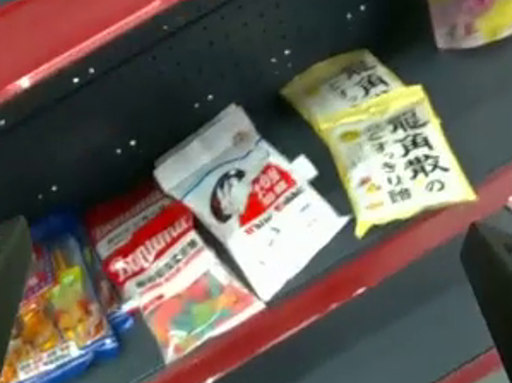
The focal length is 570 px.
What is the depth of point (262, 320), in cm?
63.2
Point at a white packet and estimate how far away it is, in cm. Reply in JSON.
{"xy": [271, 219], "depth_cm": 65.5}
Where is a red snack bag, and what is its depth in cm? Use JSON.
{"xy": [168, 274], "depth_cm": 65.4}
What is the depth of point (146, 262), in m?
0.666
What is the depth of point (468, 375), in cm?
93.7
